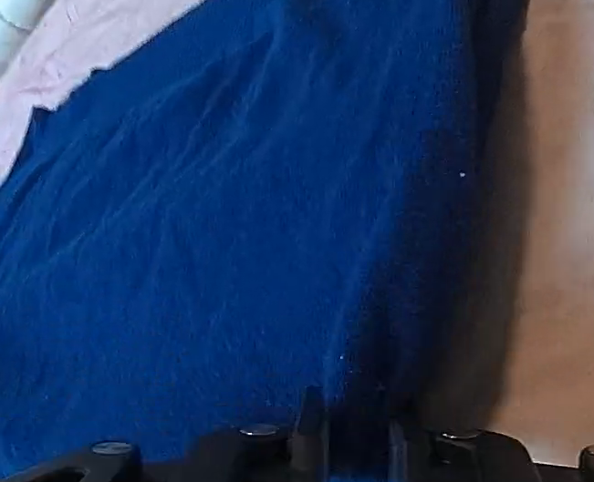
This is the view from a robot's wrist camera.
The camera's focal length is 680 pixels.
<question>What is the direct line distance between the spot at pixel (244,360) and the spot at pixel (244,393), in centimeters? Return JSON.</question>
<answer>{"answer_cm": 1.3}</answer>
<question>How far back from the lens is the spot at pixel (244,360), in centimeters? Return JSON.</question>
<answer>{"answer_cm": 18.5}</answer>
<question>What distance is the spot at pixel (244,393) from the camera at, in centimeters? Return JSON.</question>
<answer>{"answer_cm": 17.5}</answer>
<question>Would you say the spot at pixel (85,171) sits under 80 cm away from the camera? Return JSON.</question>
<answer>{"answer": true}</answer>
